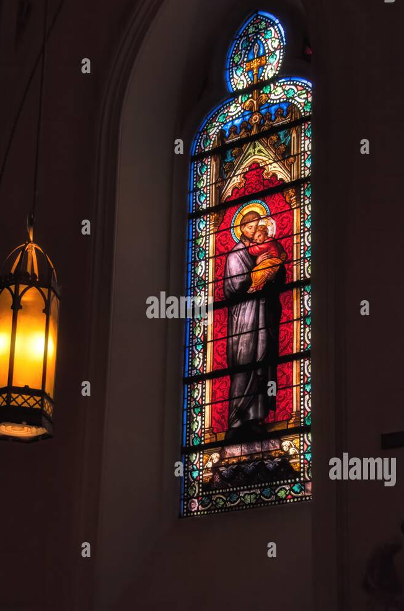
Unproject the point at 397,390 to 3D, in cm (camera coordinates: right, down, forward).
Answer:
(100, 43, 692)

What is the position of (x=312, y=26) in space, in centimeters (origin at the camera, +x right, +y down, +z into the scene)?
(66, -166, 812)

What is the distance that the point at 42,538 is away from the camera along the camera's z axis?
26.7 ft

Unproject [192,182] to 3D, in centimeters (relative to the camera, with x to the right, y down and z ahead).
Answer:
(-7, -85, 932)

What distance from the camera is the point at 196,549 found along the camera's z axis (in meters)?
7.84

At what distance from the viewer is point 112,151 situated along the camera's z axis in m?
8.98

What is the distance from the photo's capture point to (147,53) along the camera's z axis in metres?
9.20

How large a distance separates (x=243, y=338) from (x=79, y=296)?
1.11 m

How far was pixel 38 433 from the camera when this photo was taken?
20.1ft

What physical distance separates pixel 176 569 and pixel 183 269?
2139 mm

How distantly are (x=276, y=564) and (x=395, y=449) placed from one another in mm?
1094

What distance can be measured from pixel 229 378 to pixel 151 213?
1.36 m

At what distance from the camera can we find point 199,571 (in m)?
7.71

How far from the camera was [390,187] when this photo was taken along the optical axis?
7367mm

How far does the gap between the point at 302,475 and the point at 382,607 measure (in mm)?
1629

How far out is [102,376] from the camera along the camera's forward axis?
834 centimetres

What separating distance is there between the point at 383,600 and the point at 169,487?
7.79ft

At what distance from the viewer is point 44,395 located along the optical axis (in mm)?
5989

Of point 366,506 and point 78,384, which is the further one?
point 78,384

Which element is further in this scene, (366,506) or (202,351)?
(202,351)

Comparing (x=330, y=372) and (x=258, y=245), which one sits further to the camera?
(x=258, y=245)
